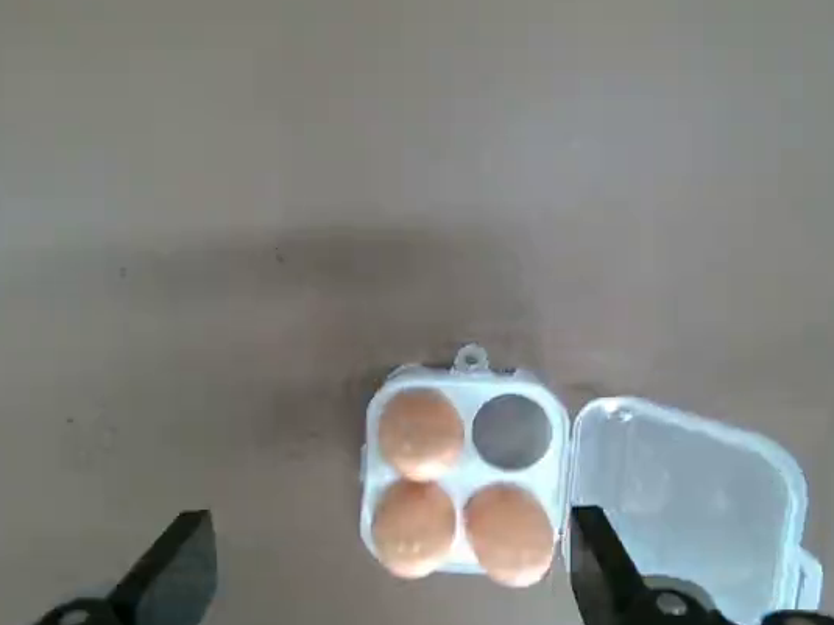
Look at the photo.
Moving forward 100 millimeters along where it's aimed, does the hand stay short of the carton @ (463, 469)? (yes/no)
Answer:
yes
How far do the fingertips need to slide left or right to match up with the carton @ (463, 469)?
Answer:
right 25 millimeters
